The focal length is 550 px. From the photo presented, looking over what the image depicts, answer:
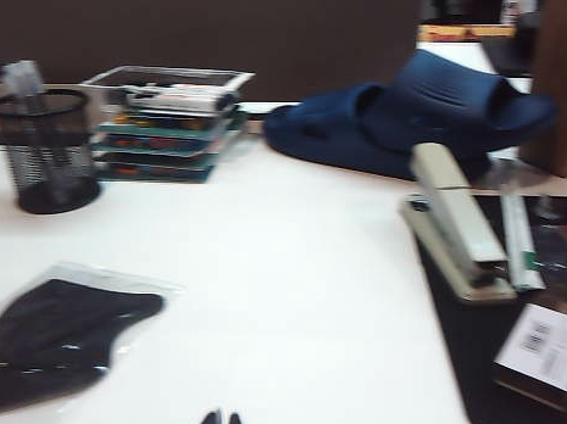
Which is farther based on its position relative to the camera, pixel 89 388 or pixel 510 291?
pixel 510 291

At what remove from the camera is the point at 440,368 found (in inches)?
13.22

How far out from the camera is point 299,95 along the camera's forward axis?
2.499 ft

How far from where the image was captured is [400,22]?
70.6cm

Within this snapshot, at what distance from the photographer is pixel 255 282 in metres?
0.418

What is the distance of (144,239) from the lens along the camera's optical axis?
479 millimetres

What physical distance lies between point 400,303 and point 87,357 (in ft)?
0.696

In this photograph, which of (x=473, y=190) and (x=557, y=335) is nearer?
(x=557, y=335)

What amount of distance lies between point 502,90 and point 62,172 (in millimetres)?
437

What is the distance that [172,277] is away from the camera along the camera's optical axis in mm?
427

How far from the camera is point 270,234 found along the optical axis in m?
0.483

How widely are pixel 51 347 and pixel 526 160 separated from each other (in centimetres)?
51.1

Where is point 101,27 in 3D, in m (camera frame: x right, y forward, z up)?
(-0.242, 0.738, 0.246)

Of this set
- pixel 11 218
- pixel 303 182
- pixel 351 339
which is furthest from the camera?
pixel 303 182

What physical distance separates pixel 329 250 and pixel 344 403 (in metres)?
0.165

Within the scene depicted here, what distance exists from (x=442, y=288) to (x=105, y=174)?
1.239ft

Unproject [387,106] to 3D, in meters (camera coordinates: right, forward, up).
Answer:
(0.104, 0.560, 0.106)

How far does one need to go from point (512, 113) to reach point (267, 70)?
335 mm

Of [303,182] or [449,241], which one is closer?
[449,241]

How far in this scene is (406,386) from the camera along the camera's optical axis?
0.324m

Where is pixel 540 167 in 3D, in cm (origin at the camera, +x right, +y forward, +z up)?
(27.6, 60.2, 4.8)

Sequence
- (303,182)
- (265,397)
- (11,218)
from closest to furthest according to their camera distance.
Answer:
(265,397) < (11,218) < (303,182)

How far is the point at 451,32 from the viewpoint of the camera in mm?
1225
